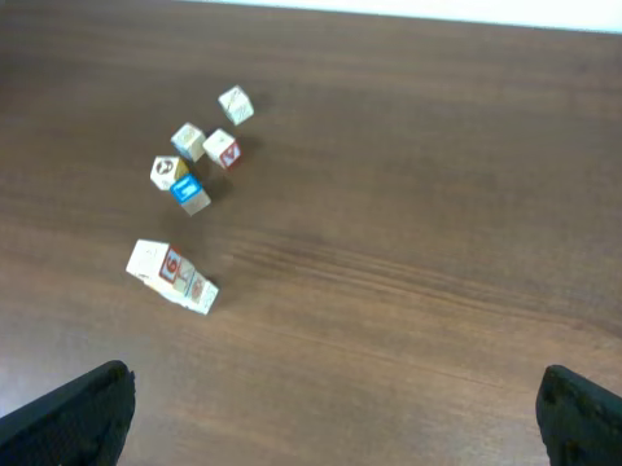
the spot at (223, 155) z distance from camera: 521 millimetres
camera range to the spot at (0, 171): 594 millimetres
measured distance the spot at (0, 171) to the spot at (222, 51): 351 millimetres
